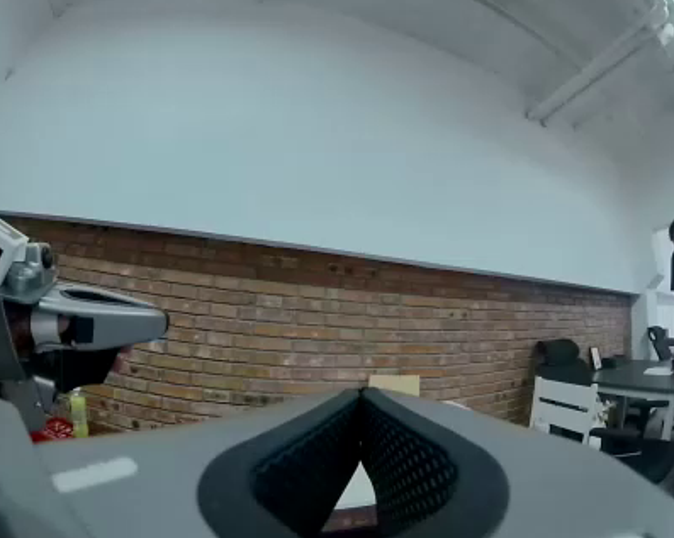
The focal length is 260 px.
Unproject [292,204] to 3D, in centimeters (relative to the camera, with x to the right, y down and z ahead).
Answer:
(-18.2, -26.2, 102.8)

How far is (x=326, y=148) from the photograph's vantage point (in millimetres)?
1105

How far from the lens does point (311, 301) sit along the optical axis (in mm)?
1125

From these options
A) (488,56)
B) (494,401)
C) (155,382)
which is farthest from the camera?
(488,56)

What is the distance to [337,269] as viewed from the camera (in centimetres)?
117.4

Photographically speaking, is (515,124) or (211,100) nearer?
(211,100)

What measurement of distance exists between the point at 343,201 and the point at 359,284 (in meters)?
0.384

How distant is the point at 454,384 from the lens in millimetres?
1187

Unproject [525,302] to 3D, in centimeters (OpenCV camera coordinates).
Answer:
(119.5, 22.3, 138.1)

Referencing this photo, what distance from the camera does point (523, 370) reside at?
4.239 ft

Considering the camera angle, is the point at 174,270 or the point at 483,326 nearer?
the point at 174,270

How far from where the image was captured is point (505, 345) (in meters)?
1.295

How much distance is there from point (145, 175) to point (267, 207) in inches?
21.60

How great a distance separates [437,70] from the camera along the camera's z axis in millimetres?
1392

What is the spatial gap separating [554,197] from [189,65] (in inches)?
95.13

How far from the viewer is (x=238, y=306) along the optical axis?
1060 millimetres

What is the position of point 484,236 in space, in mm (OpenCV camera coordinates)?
(775, -171, 1216)

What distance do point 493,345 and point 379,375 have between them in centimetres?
73.5

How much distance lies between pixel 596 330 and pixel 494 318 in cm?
132.1

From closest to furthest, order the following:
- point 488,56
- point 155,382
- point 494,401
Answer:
point 155,382 < point 494,401 < point 488,56

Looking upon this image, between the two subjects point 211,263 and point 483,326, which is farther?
point 483,326

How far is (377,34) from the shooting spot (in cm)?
133.7

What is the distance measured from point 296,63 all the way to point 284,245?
1.003 m
